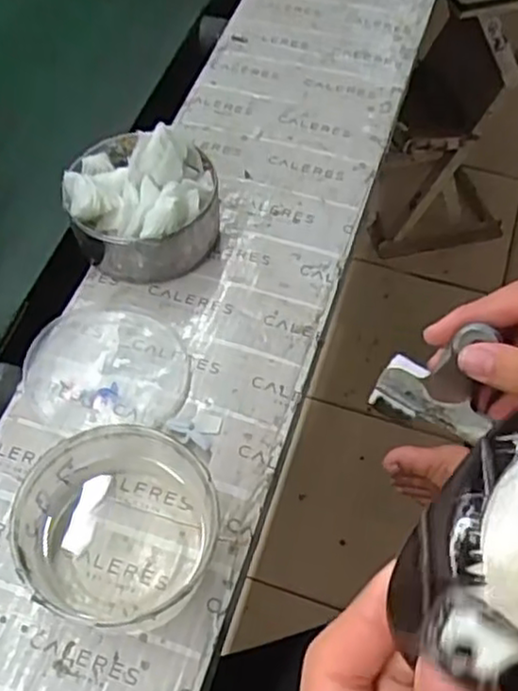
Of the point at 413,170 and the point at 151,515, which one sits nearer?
the point at 151,515

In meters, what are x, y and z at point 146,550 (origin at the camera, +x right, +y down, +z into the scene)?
(-0.071, 0.130, 0.439)

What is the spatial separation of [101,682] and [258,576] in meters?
0.912

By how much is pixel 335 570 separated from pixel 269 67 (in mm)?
908

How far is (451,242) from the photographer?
183.6 cm

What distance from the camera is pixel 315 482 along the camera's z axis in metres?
1.413

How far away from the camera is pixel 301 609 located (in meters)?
1.259

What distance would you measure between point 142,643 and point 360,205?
1.323ft

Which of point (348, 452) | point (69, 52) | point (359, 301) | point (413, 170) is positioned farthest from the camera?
point (413, 170)

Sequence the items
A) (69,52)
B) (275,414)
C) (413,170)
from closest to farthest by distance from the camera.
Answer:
(275,414) < (69,52) < (413,170)

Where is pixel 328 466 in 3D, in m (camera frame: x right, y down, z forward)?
(0.142, 0.247, 1.436)

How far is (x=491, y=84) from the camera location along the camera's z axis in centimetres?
146.2

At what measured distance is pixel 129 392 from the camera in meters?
0.513

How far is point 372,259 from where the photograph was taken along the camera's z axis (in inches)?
69.70

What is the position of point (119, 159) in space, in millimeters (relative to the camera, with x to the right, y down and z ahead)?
(-118, -156, 604)

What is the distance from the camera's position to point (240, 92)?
2.359 feet

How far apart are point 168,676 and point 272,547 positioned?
93.3cm

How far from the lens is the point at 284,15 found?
80.3cm

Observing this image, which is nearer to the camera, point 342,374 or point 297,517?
point 297,517

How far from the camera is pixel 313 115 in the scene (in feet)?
2.287

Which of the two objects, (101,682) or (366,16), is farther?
(366,16)

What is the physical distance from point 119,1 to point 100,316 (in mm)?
489

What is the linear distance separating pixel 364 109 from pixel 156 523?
46.3 centimetres
